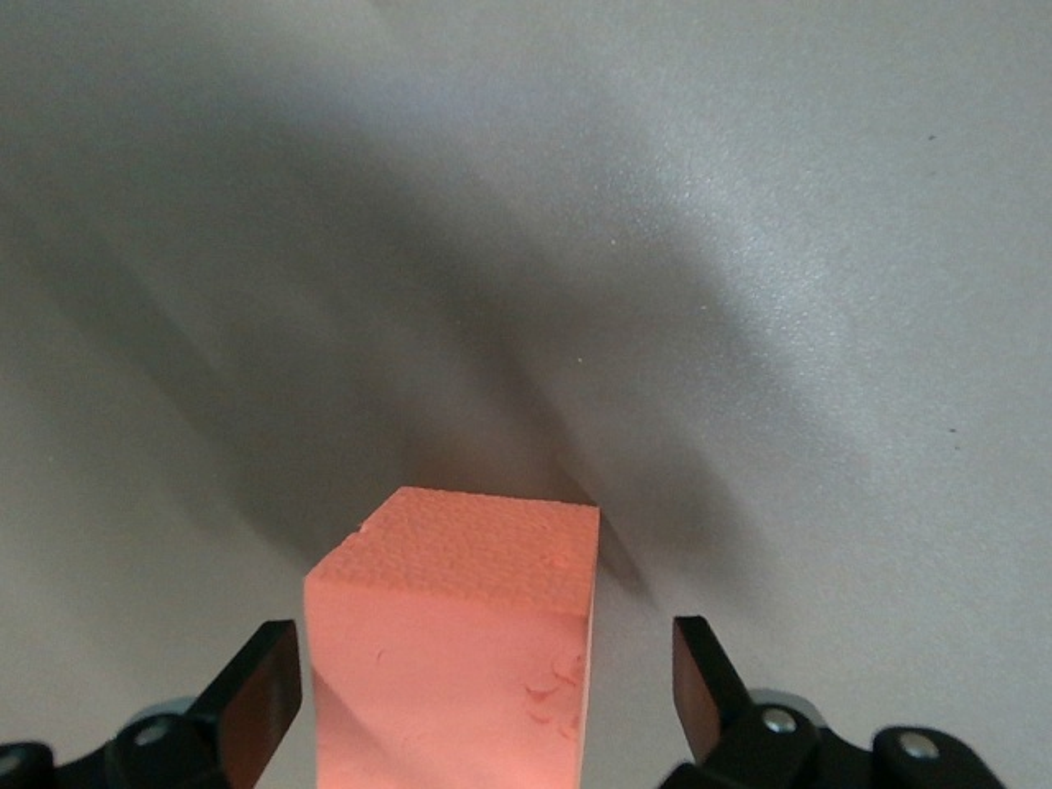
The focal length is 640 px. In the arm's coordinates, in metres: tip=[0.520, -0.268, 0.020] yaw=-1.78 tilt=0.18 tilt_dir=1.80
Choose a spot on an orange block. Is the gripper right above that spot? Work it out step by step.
Orange block: at (451, 609)
Spot straight below the gripper: (488, 628)
Gap right in the image ~ 0.001 m
Gap up in the image ~ 0.025 m
Image right, in the arm's axes = (cos(yaw), sin(yaw)) = (cos(-1.78), sin(-1.78)) = (-0.208, -0.978)
Image up, in the arm's axes = (-sin(yaw), cos(yaw)) = (0.978, -0.208)
Move = gap right * image right + gap up * image up = 0.001 * (-0.208, -0.978) + 0.025 * (0.978, -0.208) = (0.024, -0.006) m
Goal = tip + move = (0.520, -0.268) + (0.024, -0.006) = (0.544, -0.274) m
Distance to move = sqrt(0.024**2 + (-0.006)**2) = 0.025 m
Lined up (within 0.02 m)? 0.025 >= 0.02, so no
